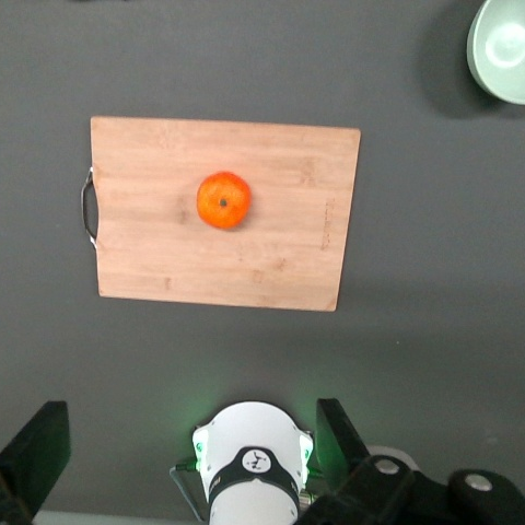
State the lateral offset of the wooden cutting board at <279, 261> with respect to the gripper tips.
A. right by 8.7 cm B. left by 8.7 cm
A

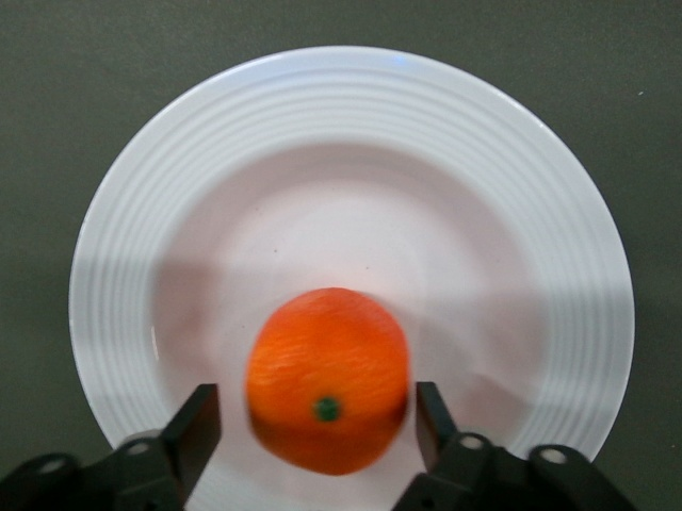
State the lateral offset of the plate at <377, 172> with respect to the gripper tips.
A. left by 2.4 cm B. right by 2.4 cm
B

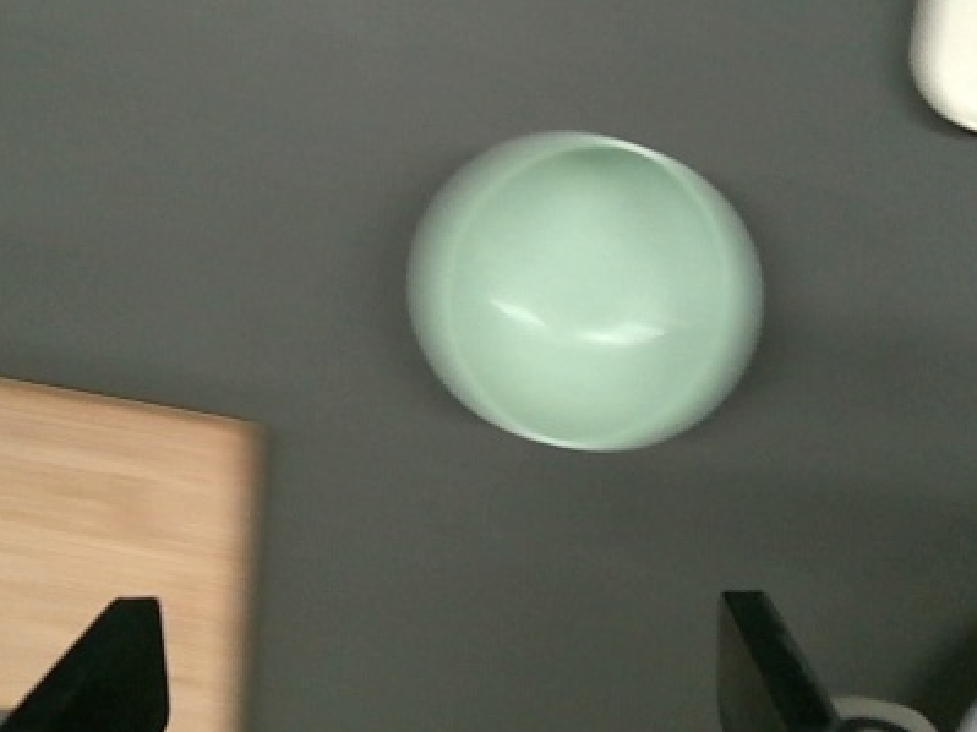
State the lateral offset of the green bowl at <586, 287> with respect to the gripper tips.
A. right by 4.8 cm B. left by 4.8 cm
A

